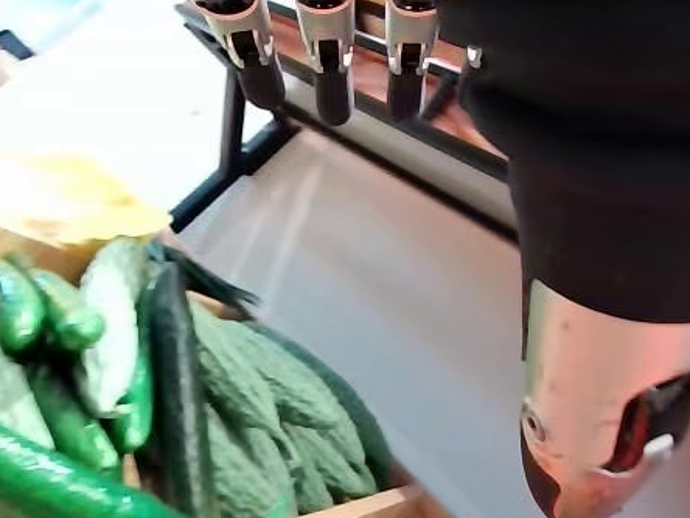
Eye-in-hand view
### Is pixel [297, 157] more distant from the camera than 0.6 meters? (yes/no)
Yes.

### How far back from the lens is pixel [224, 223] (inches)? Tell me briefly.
Relative to the camera, pixel [224, 223] sits at a depth of 39.8 inches.

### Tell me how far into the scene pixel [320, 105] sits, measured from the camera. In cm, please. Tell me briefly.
From the lens, pixel [320, 105] is about 20.8 centimeters away.

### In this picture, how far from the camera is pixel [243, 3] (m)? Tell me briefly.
The distance between the lens and pixel [243, 3] is 0.133 meters.

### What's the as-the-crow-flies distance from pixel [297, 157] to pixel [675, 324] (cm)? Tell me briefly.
Between pixel [297, 157] and pixel [675, 324], the distance is 97.5 centimeters.

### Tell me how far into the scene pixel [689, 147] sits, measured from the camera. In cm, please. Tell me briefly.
The camera sees pixel [689, 147] at a depth of 5.6 centimeters.

